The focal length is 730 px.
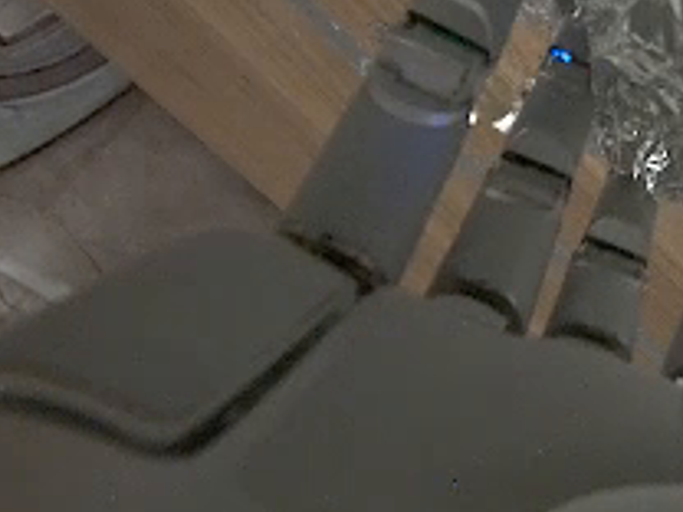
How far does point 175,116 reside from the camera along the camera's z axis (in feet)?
1.348

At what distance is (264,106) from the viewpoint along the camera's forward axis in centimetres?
33.6

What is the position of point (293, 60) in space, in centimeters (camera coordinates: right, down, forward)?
(-1.6, -6.7, 29.1)

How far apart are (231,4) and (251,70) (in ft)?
0.113

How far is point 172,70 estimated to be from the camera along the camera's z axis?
36.8 centimetres

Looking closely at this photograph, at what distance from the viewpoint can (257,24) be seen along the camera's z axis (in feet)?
0.941

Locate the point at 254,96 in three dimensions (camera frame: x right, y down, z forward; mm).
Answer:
(-33, -62, 336)

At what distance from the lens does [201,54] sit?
336 millimetres

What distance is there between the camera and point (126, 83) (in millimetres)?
421

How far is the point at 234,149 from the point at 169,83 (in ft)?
0.126

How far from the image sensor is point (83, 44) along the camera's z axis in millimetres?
410

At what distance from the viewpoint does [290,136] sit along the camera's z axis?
34.1cm

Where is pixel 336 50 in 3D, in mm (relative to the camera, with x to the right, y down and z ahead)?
(-1, -65, 265)

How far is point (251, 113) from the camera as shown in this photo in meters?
0.351
